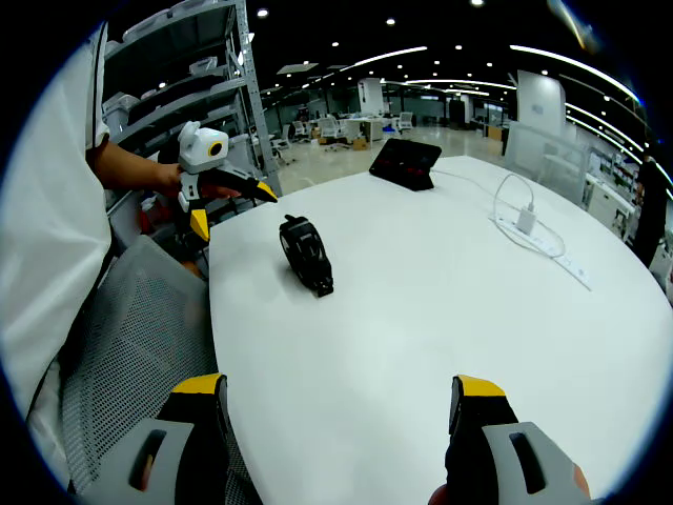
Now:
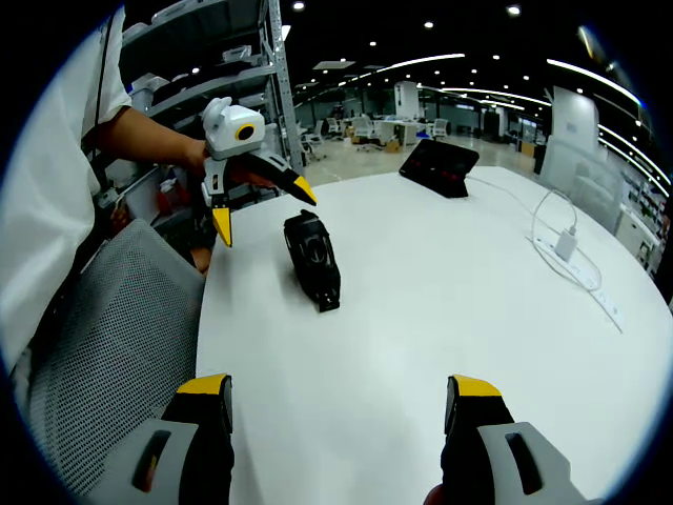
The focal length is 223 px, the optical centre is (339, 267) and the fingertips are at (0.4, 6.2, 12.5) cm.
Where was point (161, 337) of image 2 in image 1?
[178, 340]
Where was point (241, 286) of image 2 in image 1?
[245, 286]
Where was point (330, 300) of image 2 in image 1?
[326, 286]
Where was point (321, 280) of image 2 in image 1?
[316, 271]
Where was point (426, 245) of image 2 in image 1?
[399, 234]
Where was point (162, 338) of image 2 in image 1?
[179, 341]
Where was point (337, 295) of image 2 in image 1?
[330, 282]
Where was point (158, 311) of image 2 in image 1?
[170, 318]
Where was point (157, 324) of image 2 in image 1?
[171, 329]
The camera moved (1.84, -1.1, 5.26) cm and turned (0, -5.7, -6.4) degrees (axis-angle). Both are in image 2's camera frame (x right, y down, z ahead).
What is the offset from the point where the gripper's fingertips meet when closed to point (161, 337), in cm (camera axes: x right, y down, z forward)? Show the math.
In image 1: (178, 340)
Lens distortion: too large to triangulate
Depth by eye ≈ 20.2 cm
Right of the camera ≈ -22.4 cm
Down from the camera ≈ 8.8 cm
From the fingertips = (right, down, depth) - fingertips = (-22.4, 8.8, 20.2) - (0.4, 6.2, 12.5) = (-22.8, 2.6, 7.7) cm
Would closing now pinch that exact spot? no
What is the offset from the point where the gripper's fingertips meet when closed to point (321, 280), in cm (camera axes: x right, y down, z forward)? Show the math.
In image 1: (316, 271)
Lens distortion: small
Corrected for the turn = (316, 271) rotated by (0, 5.7, 6.4) degrees = (338, 270)
Parallax in x = 338 - 321 = 17 px
Pixels from centre = 338 - 339 = -1 px
Depth = (focal length * move right - pixels from centre * move ahead) / parallax = (223 * 1.84 - (-1) * 5.26) / 17 = (410.32 - (-5.26)) / 17 = 415.58 / 17 = 24.4 cm
Right of the camera = (x - centre x) * depth / focal length = (321 - 339) * 24.4 / 223 = -2.0 cm
Down from the camera = (y - centre y) * depth / focal length = (280 - 267) * 24.4 / 223 = 1.4 cm
From the fingertips = (right, down, depth) - fingertips = (-2.0, 1.4, 24.4) - (0.4, 6.2, 12.5) = (-2.4, -4.8, 11.9) cm
Would closing now pinch that exact spot? no
